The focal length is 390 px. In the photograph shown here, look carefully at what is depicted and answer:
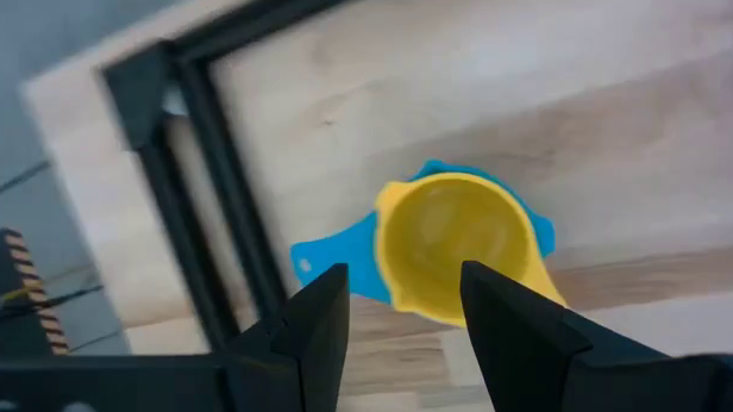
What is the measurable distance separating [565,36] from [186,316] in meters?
0.34

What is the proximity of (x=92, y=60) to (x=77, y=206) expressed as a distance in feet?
0.42

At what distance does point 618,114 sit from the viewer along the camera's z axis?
0.21 m

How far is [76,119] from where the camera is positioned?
31.9cm

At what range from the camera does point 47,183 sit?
4.296 ft

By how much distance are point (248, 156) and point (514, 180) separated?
18.5 centimetres

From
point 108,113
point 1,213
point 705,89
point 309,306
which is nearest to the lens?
point 309,306

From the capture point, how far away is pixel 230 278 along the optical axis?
12.05 inches

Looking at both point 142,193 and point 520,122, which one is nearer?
point 520,122

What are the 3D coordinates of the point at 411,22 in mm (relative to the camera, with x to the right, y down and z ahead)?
(27, -112, 235)

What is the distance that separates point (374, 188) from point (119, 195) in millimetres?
221

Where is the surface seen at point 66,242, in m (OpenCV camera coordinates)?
(-1.050, 0.127, 1.336)

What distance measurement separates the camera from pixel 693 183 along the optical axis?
0.21 m

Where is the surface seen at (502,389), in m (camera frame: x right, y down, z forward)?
(0.029, 0.038, 0.079)

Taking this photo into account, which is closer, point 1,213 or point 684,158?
point 684,158

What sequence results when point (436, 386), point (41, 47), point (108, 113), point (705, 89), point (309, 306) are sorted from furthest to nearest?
point (41, 47) → point (108, 113) → point (436, 386) → point (705, 89) → point (309, 306)

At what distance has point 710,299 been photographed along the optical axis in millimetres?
219

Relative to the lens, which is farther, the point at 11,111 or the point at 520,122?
the point at 11,111

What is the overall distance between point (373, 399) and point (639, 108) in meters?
0.26

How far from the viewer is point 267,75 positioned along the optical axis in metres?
0.27

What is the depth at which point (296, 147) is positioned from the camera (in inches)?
10.70

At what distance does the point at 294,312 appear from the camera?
74 millimetres

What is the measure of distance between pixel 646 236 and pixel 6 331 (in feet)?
6.61
